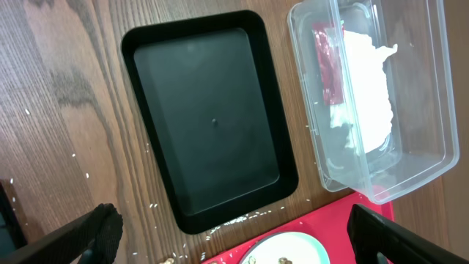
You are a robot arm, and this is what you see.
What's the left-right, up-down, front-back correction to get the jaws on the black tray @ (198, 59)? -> Left by 5.2 centimeters, up by 1.6 centimeters, forward by 28.0 centimeters
